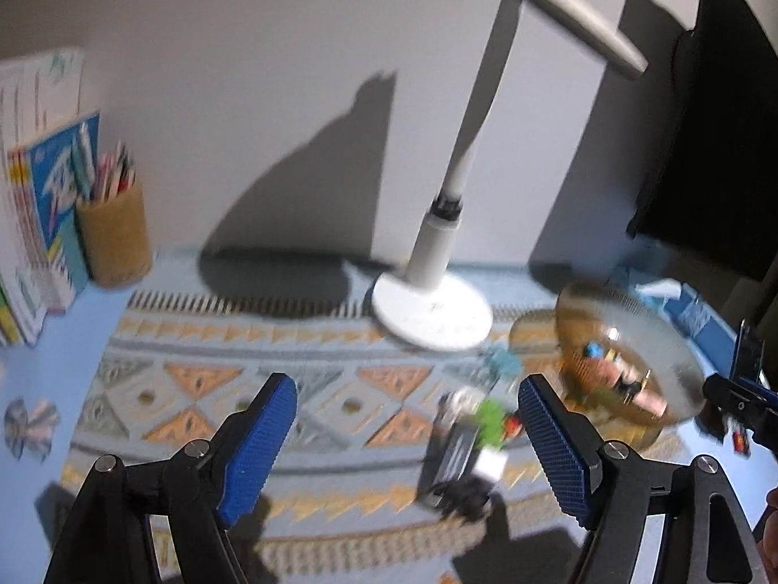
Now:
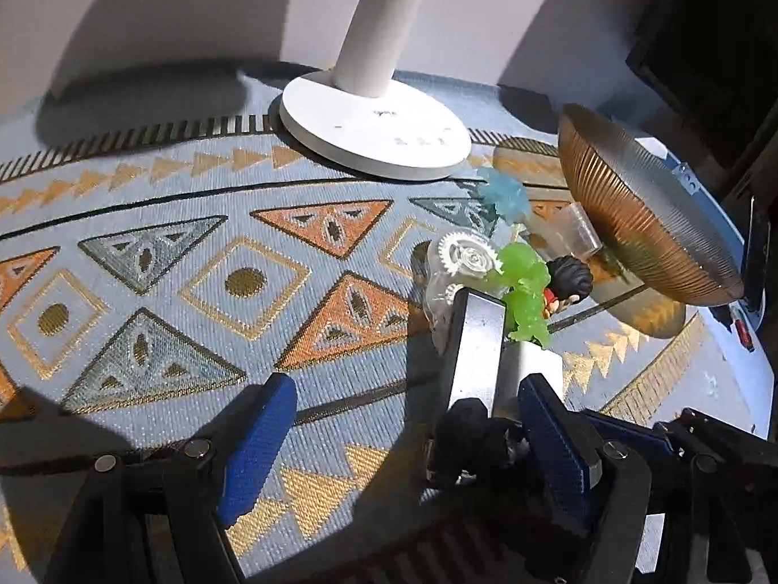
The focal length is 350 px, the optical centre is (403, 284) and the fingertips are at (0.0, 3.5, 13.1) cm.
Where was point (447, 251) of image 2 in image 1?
[456, 401]
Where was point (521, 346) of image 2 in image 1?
[481, 450]
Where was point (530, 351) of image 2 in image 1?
[485, 455]
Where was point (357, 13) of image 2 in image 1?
[419, 236]
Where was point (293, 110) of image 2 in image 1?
[379, 304]
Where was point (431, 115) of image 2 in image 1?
[466, 307]
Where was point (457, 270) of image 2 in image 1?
[459, 411]
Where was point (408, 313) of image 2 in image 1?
[431, 430]
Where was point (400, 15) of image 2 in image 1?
[445, 241]
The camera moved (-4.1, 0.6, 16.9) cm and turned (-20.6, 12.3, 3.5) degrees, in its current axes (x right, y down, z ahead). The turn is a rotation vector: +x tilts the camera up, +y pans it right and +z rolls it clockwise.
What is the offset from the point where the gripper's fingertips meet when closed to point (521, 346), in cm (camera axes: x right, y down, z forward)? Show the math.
Same point in image 1: (481, 450)
Lens distortion: too large to triangulate
Depth ≈ 14.3 cm
Right of the camera ≈ 5.1 cm
Down from the camera ≈ 2.6 cm
From the fingertips = (right, down, depth) − fingertips = (5.1, 2.6, 14.3) − (0.0, 3.5, 13.1) = (5.1, -0.9, 1.2) cm
Between the fingers? no
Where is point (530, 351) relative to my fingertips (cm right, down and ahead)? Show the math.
Same point in image 1: (485, 455)
Lens distortion: too large to triangulate
Depth ≈ 14.1 cm
Right of the camera ≈ 5.4 cm
Down from the camera ≈ 2.9 cm
From the fingertips = (right, down, depth) − fingertips = (5.4, 2.9, 14.1) − (0.0, 3.5, 13.1) = (5.4, -0.6, 1.0) cm
Between the fingers? no
